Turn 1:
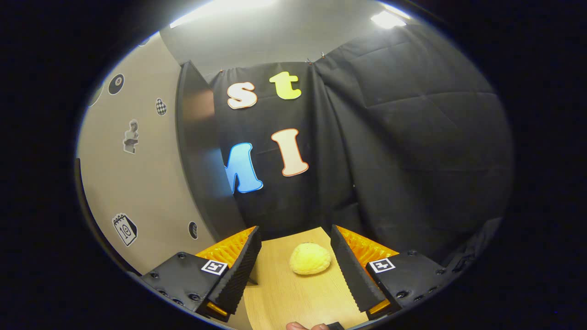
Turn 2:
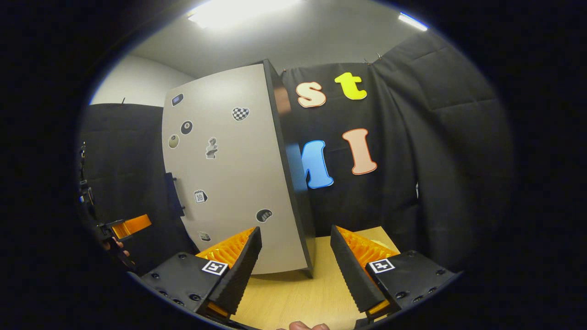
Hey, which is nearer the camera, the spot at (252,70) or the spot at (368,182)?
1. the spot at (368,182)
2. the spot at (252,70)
2. the spot at (252,70)

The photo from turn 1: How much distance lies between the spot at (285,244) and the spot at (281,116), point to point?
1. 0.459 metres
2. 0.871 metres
2. 0.871 metres

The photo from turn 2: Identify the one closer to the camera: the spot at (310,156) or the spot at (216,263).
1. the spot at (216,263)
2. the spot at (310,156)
1. the spot at (216,263)

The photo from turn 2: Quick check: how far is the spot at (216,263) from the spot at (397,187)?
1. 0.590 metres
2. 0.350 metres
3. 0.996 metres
3. 0.996 metres

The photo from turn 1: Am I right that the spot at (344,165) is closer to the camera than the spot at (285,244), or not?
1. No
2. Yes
1. No

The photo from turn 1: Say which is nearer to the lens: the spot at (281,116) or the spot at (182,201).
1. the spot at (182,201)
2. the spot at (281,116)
1. the spot at (182,201)

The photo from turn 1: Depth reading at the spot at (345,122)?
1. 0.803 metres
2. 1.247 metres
1. 0.803 metres

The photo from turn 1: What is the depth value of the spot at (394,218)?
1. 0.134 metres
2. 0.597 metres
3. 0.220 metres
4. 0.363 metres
2. 0.597 metres

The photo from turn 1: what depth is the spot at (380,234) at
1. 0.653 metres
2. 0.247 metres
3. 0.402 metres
1. 0.653 metres

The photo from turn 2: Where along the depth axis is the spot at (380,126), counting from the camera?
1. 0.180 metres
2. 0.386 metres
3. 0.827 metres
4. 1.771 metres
3. 0.827 metres

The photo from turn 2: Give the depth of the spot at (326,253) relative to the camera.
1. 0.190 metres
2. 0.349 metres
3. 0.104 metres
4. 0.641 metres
4. 0.641 metres

